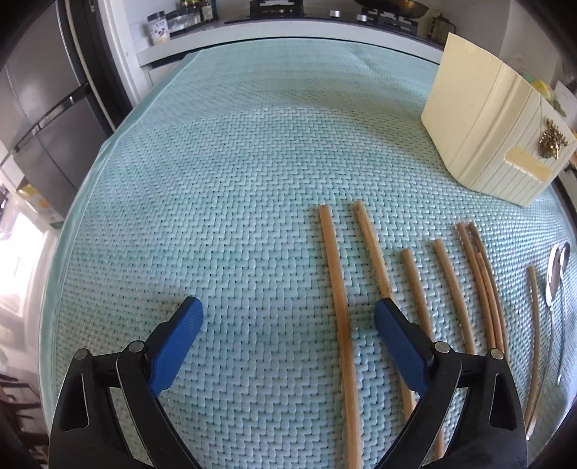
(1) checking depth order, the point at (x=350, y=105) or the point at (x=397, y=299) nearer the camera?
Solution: The point at (x=397, y=299)
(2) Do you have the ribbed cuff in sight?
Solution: No
